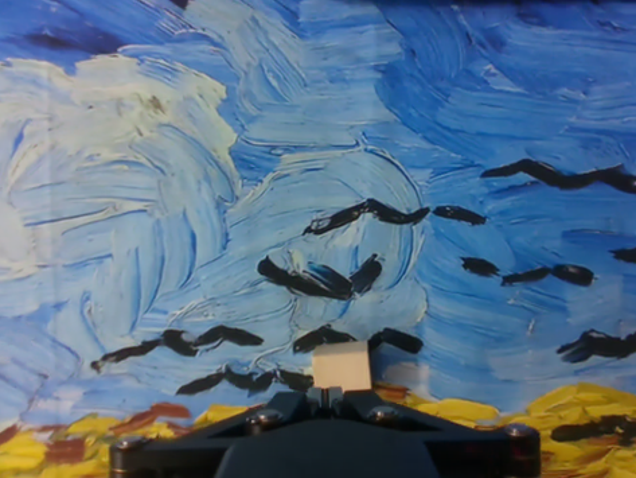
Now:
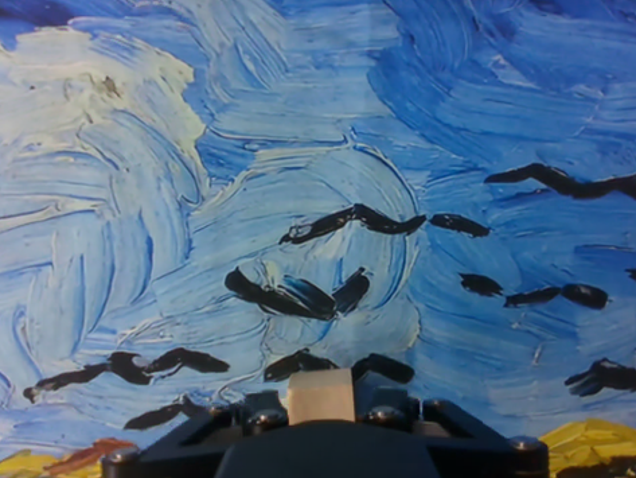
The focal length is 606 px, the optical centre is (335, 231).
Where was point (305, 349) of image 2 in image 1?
[328, 325]
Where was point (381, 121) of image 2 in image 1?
[388, 126]
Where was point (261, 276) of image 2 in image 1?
[288, 263]
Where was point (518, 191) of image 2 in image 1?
[510, 184]
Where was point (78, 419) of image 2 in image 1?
[137, 386]
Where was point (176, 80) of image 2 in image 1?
[212, 96]
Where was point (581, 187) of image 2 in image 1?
[567, 179]
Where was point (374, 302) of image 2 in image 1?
[386, 283]
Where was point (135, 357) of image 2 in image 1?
[183, 333]
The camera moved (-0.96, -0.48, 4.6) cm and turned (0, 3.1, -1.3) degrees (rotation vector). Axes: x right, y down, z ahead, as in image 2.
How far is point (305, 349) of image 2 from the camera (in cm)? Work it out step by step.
Same point in image 1: (328, 325)
Lens distortion: small
With the camera's turn undone = (328, 325) rotated by (0, -3.1, 1.3) degrees = (293, 325)
Disparity in y = 325 - 349 = -24 px
Pixels from centre = 325 - 231 = 94 px
Depth = (focal length * move down - pixels from centre * move ahead) / disparity = (606 * (-0.48) - 94 * 4.6) / (-24) = (-290.88 - 432.4) / (-24) = -723.28 / (-24) = 30.1 cm
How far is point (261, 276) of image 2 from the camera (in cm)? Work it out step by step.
Same point in image 1: (288, 263)
Lens distortion: small
With the camera's turn undone = (288, 263) rotated by (0, -3.1, 1.3) degrees = (254, 262)
Disparity in y = 262 - 276 = -14 px
Pixels from centre = 262 - 231 = 31 px
Depth = (focal length * move down - pixels from centre * move ahead) / disparity = (606 * (-0.48) - 31 * 4.6) / (-14) = (-290.88 - 142.6) / (-14) = -433.48 / (-14) = 31.0 cm
